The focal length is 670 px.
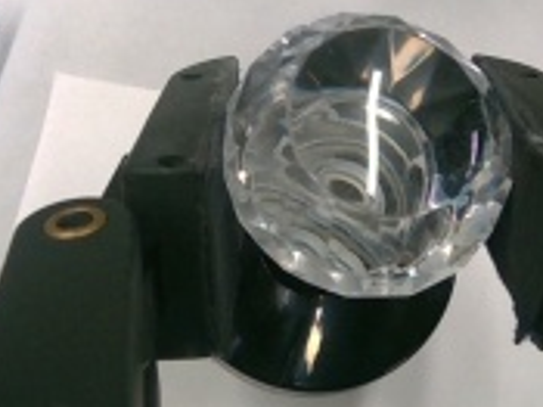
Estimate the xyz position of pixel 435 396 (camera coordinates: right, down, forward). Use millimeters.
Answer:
(36, 42, 146)

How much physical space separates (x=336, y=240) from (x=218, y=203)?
17mm

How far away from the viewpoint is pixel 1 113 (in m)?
0.172

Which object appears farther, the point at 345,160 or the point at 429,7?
the point at 429,7

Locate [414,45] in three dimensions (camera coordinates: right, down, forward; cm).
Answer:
(2.3, -2.5, 10.4)

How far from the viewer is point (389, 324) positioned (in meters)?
0.110

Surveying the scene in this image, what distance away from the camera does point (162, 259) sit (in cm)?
8.2

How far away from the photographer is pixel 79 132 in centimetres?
16.9

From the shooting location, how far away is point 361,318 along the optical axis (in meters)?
0.109

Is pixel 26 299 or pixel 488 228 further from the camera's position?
pixel 488 228

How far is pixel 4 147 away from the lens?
0.169 metres

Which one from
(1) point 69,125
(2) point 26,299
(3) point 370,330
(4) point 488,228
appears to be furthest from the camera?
(1) point 69,125

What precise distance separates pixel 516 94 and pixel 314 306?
0.145 feet

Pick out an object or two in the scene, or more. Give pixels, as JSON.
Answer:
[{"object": "faceted crystal knob", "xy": [367, 150]}]

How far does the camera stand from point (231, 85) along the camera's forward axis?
0.106 metres

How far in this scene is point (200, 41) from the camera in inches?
6.91

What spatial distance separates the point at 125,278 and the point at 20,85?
0.401ft
